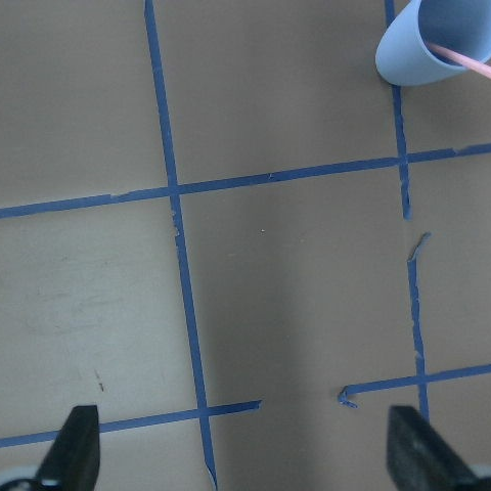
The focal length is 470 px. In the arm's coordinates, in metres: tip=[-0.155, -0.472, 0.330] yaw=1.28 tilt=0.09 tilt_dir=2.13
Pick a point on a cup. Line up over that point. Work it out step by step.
Cup: at (464, 26)
Where the gripper would land: (199, 286)
Offset right in the picture ≈ 0.244 m
Offset up in the picture ≈ 0.241 m
Picture right, in the arm's axes = (cos(yaw), sin(yaw)) = (cos(1.28), sin(1.28)) = (0.287, 0.958)
Picture up, in the arm's axes = (-sin(yaw), cos(yaw)) = (-0.958, 0.287)
Move = offset right × picture right + offset up × picture up = 0.244 × (0.287, 0.958) + 0.241 × (-0.958, 0.287) = (-0.161, 0.303) m
New position = tip + move = (-0.155, -0.472) + (-0.161, 0.303) = (-0.316, -0.169) m
Distance to move = √((-0.161)² + 0.303²) = 0.343 m
Lined up already (within 0.02 m)? 0.343 ≥ 0.02, so no
